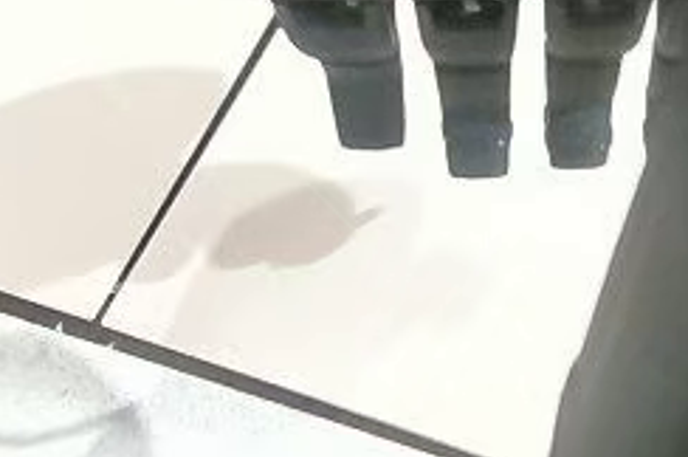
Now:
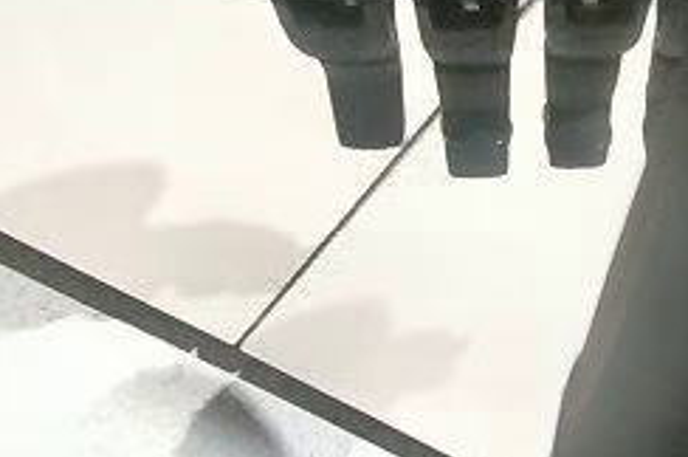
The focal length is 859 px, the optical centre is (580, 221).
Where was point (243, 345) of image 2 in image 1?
[111, 318]
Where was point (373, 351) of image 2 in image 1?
[249, 313]
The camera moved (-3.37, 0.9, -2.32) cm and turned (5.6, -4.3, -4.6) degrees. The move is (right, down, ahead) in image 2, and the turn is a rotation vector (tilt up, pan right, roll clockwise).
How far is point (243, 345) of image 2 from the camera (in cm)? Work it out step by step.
Match in image 1: (111, 318)
Lens distortion: small
Corrected for the turn = (111, 318) rotated by (-5.6, 4.3, 4.6) degrees = (177, 364)
Shift in x = 177 - 243 = -66 px
Pixels from centre = 177 - 580 = -403 px
Depth = (focal length * move right - pixels from centre * move ahead) / shift = (859 * (-3.37) - (-403) * (-2.32)) / (-66) = (-2894.83 - 934.96) / (-66) = -3829.79 / (-66) = 58.0 cm
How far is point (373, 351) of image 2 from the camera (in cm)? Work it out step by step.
Match in image 1: (249, 313)
Lens distortion: small
Corrected for the turn = (249, 313) rotated by (-5.6, 4.3, 4.6) degrees = (308, 371)
Shift in x = 308 - 373 = -65 px
Pixels from centre = 308 - 580 = -272 px
Depth = (focal length * move right - pixels from centre * move ahead) / shift = (859 * (-3.37) - (-272) * (-2.32)) / (-65) = (-2894.83 - 631.04) / (-65) = -3525.87 / (-65) = 54.2 cm
